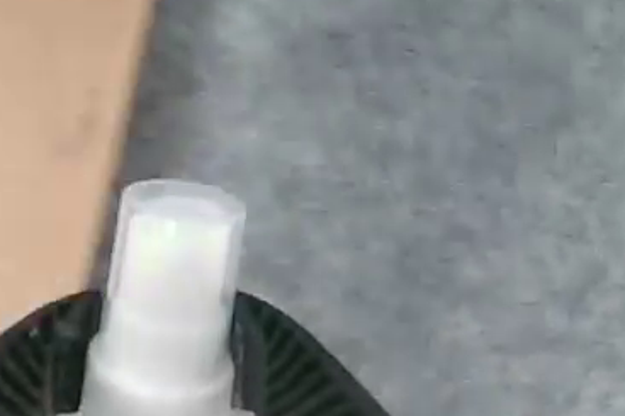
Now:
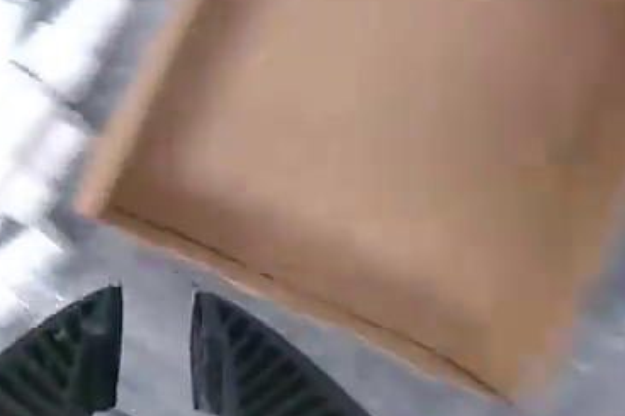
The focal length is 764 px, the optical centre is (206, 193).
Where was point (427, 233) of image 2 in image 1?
[4, 282]
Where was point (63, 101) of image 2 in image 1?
out of view
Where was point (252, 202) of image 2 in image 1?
out of view
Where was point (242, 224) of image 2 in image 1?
out of view
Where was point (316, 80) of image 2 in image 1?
out of view
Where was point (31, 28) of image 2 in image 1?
out of view
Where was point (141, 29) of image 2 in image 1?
out of view
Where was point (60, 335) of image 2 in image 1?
on the gripper
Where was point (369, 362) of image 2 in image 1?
out of view
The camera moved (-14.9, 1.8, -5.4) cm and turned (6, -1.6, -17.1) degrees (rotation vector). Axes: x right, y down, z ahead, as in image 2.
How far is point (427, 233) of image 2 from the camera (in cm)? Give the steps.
Match in image 1: (4, 282)
Lens distortion: small
Without the rotation = (4, 282) rotated by (-6, 1.6, 17.1) degrees = (-5, 301)
Parallax in x = -5 − 427 = -432 px
Pixels from centre = -5 − 206 = -211 px
Depth = (focal length × move right − pixels from centre × move ahead) / parallax = (764 × (-14.9) − (-211) × (-5.4)) / (-432) = (-11383.6 − 1139.4) / (-432) = -12523 / (-432) = 29.0 cm
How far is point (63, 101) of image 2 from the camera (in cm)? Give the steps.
Match in image 1: out of view, so can't triangulate
Depth ≈ 28.5 cm
